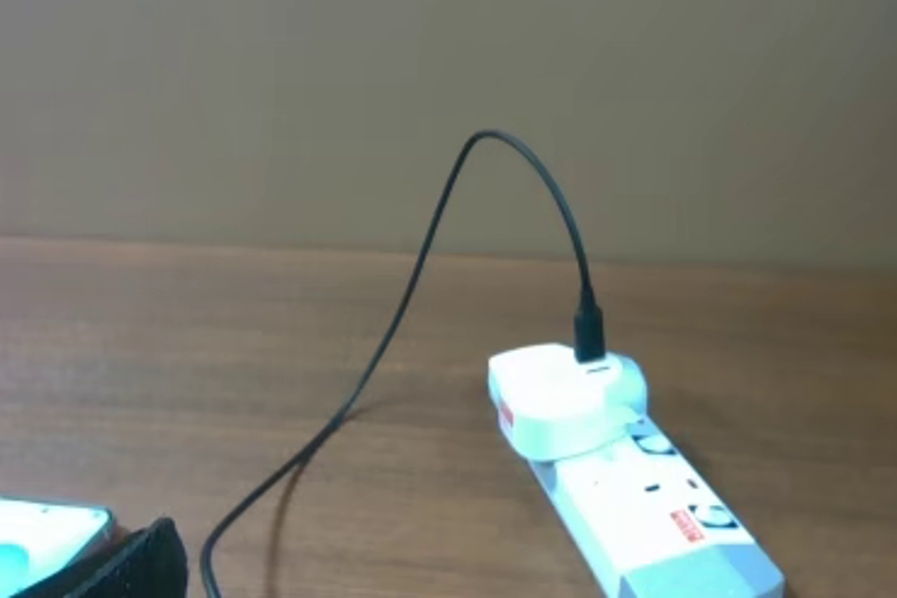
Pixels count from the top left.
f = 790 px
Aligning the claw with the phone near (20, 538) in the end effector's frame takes 9.4 in to the left and 6.8 in down.
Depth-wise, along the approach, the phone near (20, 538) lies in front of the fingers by 7.4 in.
